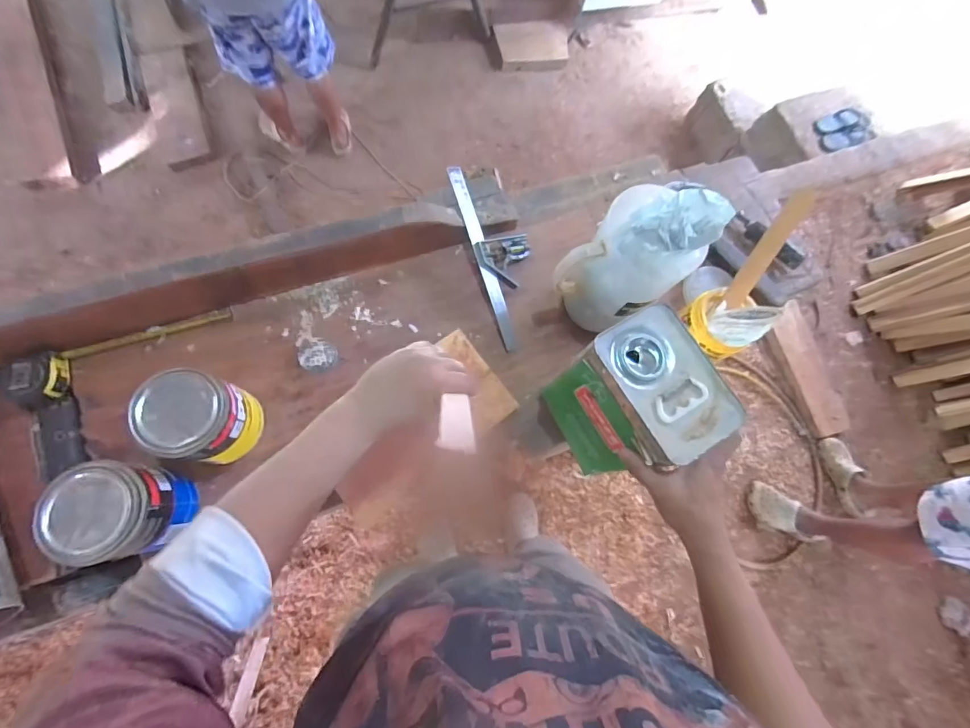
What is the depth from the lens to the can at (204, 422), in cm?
55.2
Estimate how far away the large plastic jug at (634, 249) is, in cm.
59.9
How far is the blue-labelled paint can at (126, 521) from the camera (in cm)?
50.7
